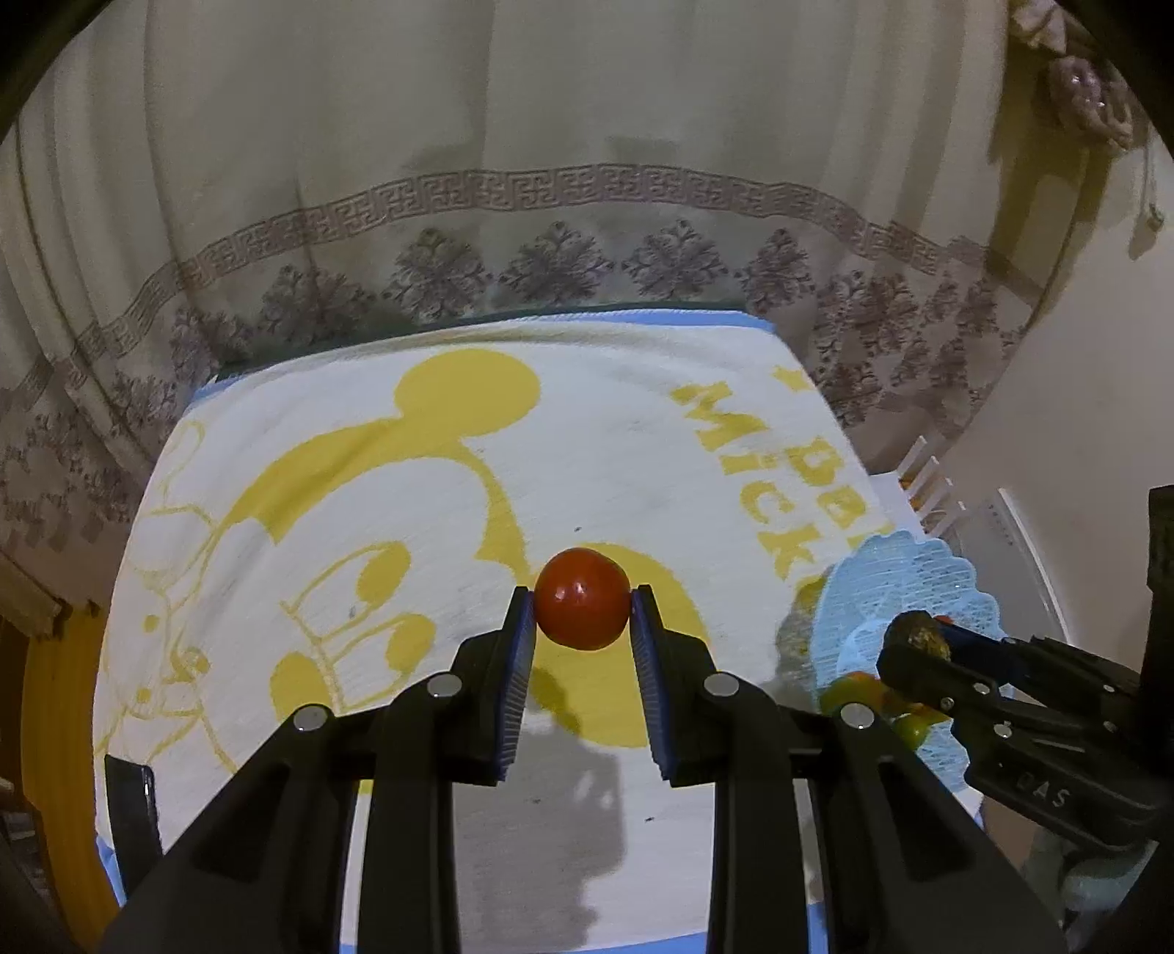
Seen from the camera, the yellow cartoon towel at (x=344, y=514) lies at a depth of 35 centimeters.
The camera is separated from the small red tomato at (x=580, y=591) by 11 centimeters.
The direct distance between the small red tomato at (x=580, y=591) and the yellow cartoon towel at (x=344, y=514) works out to 31 centimeters.
